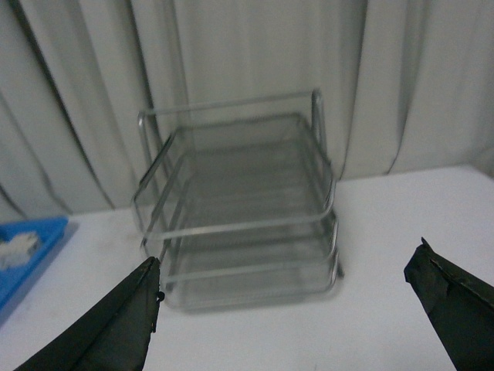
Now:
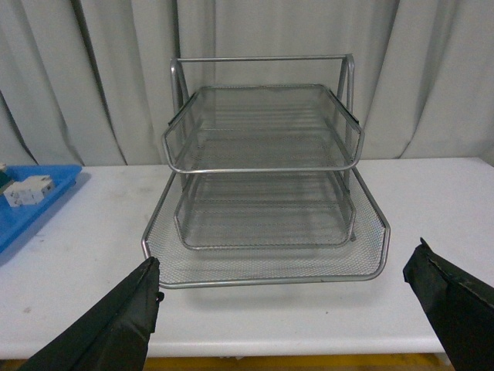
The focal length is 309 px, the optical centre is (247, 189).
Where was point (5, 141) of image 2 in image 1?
out of view
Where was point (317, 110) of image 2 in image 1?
[297, 137]
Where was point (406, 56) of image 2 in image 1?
[380, 75]
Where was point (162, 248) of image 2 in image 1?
hidden
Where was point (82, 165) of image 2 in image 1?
[70, 215]
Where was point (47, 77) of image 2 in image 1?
[24, 136]
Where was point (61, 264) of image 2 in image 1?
[48, 332]
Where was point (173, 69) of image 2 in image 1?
[140, 122]
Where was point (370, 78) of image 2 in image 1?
[347, 101]
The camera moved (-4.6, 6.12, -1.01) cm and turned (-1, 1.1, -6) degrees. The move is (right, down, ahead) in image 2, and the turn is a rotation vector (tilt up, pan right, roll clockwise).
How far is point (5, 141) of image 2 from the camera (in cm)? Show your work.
Match in image 1: out of view, so can't triangulate
Depth ≈ 70.1 cm
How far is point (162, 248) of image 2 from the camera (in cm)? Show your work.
Match in image 1: hidden, so can't triangulate
Depth ≈ 35.6 cm
